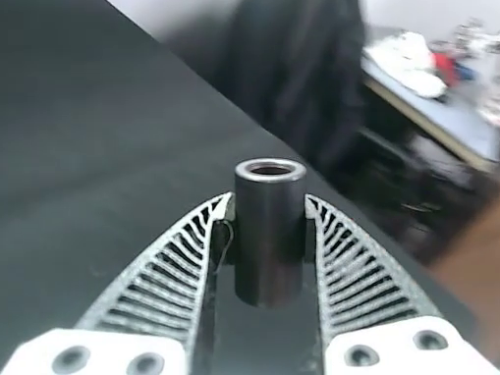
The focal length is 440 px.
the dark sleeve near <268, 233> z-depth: 12.3cm.
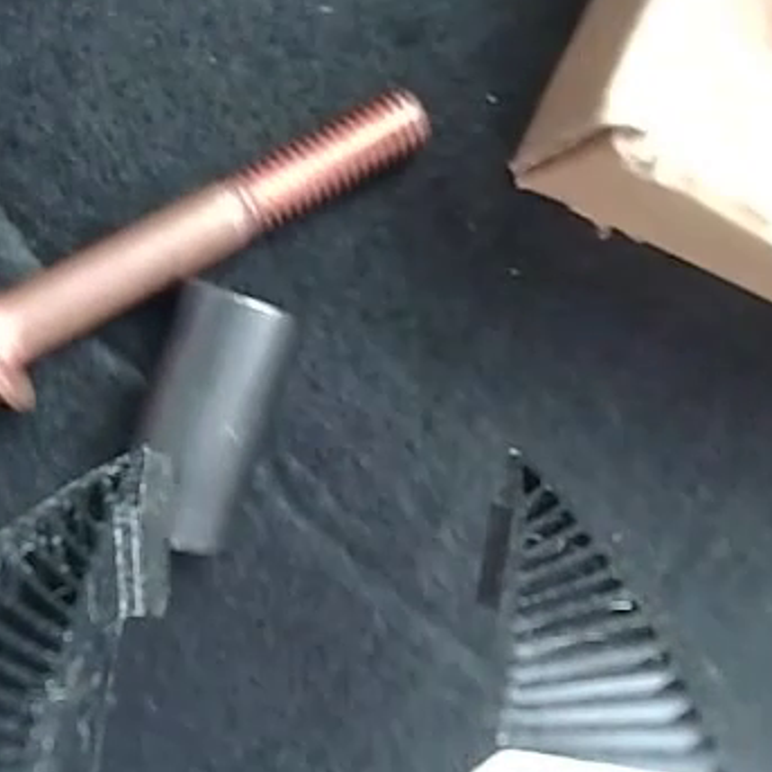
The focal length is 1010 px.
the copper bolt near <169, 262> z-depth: 13.6cm.
